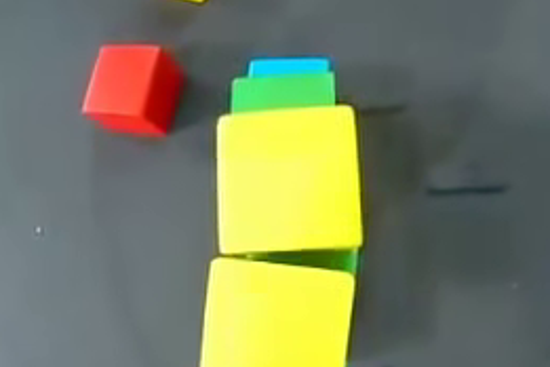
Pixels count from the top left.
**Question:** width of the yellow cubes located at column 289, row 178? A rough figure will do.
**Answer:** about 0.03 metres

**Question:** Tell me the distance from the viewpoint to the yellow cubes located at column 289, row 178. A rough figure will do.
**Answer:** about 0.09 metres

